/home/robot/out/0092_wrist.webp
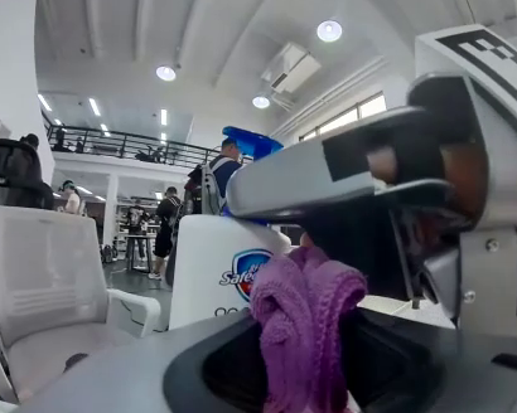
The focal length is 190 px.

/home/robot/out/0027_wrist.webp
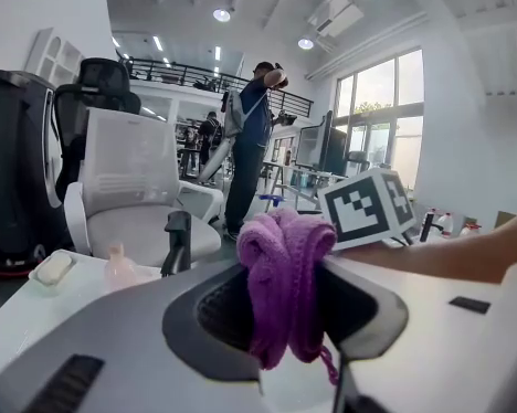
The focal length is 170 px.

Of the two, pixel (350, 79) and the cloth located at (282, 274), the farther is pixel (350, 79).
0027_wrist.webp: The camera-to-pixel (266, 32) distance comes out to 3.890 m.
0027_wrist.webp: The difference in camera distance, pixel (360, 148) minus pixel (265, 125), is 2.870 m.
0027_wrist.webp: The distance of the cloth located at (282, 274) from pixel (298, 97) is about 6.580 m.
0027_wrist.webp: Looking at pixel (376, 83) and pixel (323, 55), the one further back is pixel (323, 55).
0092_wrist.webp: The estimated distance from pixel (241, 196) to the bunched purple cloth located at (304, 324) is 0.077 m.
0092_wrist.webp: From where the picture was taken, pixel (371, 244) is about 0.108 m away.
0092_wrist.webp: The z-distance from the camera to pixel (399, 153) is 0.075 m.
